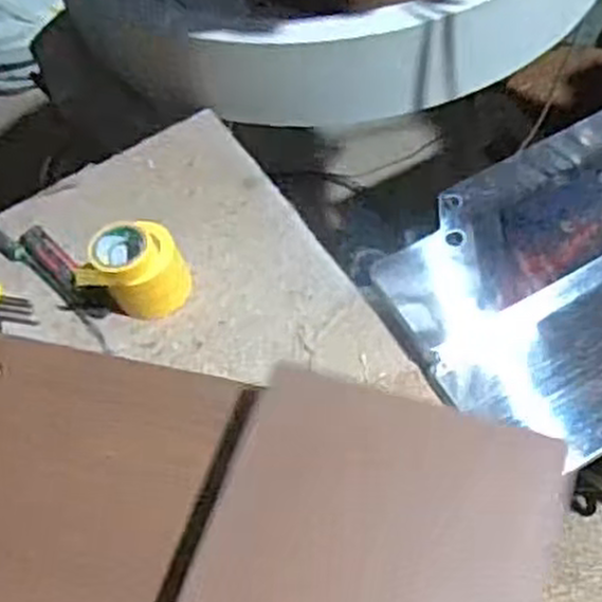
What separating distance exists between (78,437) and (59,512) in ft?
0.194

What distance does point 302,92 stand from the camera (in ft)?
2.802

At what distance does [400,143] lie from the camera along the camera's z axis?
6.142 feet

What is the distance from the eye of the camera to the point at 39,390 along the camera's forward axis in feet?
2.245

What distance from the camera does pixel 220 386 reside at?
2.150 ft

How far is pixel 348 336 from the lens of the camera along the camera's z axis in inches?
26.97

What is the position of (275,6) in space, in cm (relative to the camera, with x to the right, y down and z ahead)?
(-2.2, -31.0, 91.8)

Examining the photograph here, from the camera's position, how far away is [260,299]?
0.726 m

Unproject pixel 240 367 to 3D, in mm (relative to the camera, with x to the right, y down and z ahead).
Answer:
(-47, 57, 697)

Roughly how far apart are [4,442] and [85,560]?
119 millimetres

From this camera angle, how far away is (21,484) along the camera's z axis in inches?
25.59

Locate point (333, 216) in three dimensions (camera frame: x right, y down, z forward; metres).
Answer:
(0.086, -0.197, 2.004)

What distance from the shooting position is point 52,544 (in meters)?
0.623

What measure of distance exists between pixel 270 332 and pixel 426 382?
0.142 m

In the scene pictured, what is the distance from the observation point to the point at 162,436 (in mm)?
644
